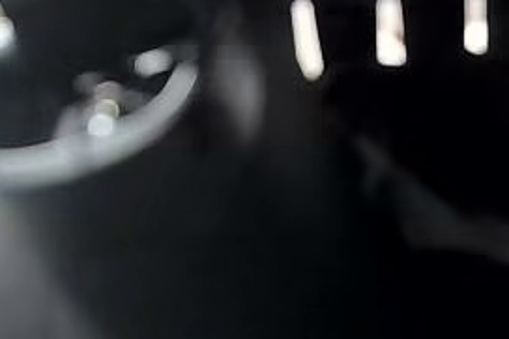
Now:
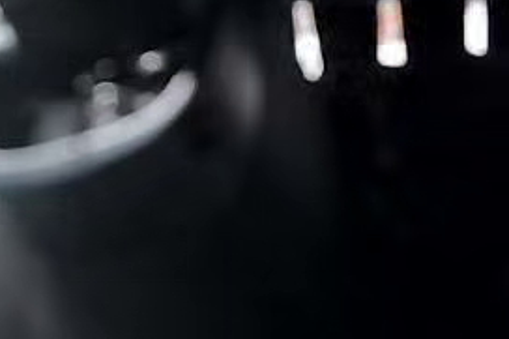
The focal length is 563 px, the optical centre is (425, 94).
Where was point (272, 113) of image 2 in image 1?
on the gripper
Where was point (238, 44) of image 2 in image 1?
on the gripper
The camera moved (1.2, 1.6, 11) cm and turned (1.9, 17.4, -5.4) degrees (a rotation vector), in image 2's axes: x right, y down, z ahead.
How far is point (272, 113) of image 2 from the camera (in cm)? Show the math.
Match in image 1: it moves with the camera, so can't triangulate
Estimated depth ≈ 7.6 cm
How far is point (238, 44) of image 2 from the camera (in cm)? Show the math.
Match in image 1: it moves with the camera, so can't triangulate
Estimated depth ≈ 7.1 cm
